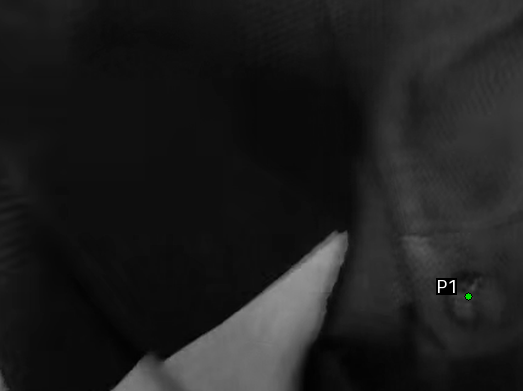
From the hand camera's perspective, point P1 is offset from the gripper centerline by 4 millimeters up.
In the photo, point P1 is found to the right of the gripper.
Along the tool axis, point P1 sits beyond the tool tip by 19 millimeters.
